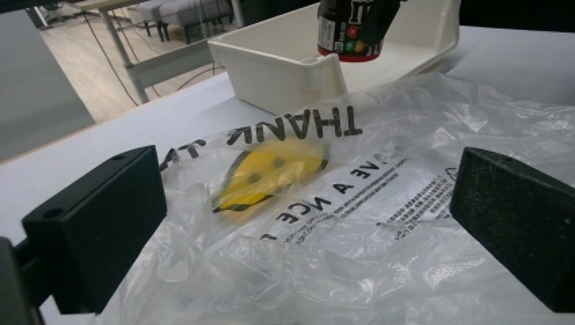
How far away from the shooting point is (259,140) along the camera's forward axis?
9.61 inches

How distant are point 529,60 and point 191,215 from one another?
0.47 m

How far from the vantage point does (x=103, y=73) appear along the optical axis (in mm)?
2476

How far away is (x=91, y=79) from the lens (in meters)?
2.41

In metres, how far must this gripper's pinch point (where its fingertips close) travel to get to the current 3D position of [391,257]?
0.07

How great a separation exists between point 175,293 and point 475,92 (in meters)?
0.28

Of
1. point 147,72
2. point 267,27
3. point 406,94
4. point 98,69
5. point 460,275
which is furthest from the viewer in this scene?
point 98,69

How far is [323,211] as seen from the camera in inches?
8.84

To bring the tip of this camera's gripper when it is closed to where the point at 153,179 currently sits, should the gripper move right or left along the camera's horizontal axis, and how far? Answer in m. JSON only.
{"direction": "left", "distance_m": 0.049}

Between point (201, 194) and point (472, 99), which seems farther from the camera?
point (472, 99)

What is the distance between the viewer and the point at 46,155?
36.3 cm

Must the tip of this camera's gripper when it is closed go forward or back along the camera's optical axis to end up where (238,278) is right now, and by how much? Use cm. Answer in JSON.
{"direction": "forward", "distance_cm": 3.6}

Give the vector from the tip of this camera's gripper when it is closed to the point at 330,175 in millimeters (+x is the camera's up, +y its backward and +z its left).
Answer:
(-9, -144, -27)

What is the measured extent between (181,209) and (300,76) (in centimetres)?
16.1

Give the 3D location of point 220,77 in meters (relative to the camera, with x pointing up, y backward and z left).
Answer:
(0.140, -0.486, 0.111)

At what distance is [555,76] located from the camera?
1.136ft

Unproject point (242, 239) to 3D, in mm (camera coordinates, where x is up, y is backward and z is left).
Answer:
(-47, -181, 28)

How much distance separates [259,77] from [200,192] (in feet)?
0.62

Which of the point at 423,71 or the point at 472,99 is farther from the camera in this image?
the point at 423,71

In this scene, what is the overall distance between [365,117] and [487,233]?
0.20m

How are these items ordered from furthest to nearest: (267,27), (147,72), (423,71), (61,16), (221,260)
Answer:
(61,16) → (147,72) → (267,27) → (423,71) → (221,260)

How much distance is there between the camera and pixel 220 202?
23.7 centimetres

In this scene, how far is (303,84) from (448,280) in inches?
7.91

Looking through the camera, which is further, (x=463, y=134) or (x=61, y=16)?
(x=61, y=16)

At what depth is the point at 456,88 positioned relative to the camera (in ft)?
0.84

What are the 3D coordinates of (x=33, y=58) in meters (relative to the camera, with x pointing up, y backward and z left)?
(0.399, -1.122, 0.977)

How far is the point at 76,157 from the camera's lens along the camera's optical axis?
346 mm
